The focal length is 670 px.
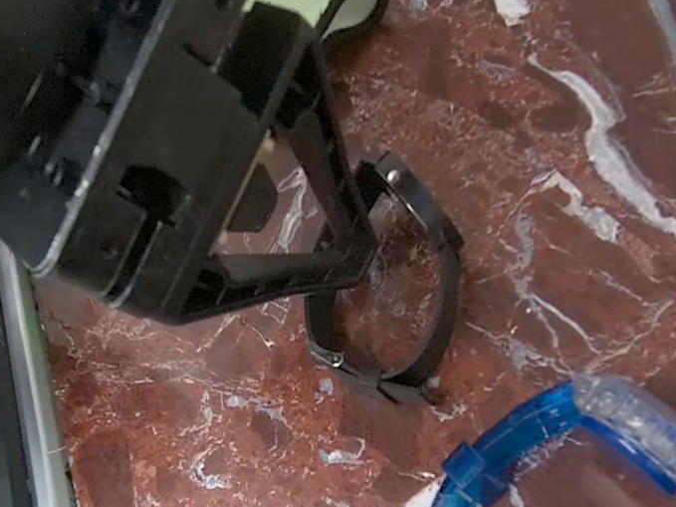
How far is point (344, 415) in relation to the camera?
22.8cm

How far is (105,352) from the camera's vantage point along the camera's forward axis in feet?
0.895

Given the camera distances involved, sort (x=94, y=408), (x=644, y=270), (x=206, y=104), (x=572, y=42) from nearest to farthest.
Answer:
(x=206, y=104)
(x=644, y=270)
(x=94, y=408)
(x=572, y=42)

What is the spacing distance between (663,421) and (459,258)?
0.323 feet

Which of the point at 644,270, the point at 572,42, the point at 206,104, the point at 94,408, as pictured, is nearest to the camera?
the point at 206,104

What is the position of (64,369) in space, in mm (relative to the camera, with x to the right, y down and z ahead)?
(-115, 47, 274)

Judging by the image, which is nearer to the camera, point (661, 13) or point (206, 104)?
point (206, 104)

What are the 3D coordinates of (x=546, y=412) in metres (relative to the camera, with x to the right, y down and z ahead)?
(0.058, 0.043, 0.187)

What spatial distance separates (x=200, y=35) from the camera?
12.4 cm

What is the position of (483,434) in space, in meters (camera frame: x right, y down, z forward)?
(0.042, 0.050, 0.192)

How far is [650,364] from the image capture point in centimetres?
20.9

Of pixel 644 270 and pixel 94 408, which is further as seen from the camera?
pixel 94 408

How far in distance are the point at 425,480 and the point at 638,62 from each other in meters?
0.166

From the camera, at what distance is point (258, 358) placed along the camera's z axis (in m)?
0.250

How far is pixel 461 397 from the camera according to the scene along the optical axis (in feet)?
0.722

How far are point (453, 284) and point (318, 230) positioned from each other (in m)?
0.067

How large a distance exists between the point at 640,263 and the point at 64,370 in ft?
0.731

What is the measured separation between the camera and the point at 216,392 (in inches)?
9.76

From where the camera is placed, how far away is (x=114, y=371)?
0.874ft

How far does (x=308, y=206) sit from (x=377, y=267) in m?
0.043

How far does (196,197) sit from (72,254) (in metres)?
0.026

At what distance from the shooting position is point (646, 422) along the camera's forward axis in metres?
0.163
